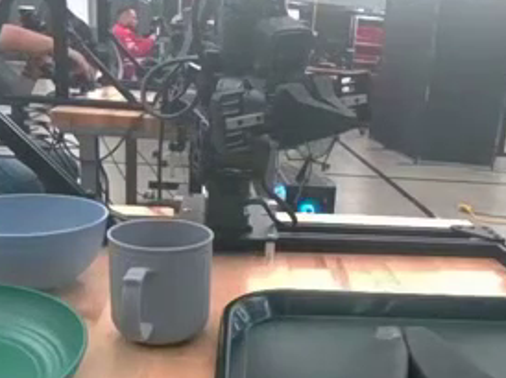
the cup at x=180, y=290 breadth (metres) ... 0.081
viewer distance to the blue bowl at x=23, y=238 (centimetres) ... 52.2
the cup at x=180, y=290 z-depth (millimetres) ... 487
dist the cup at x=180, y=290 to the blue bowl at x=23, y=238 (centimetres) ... 16.0
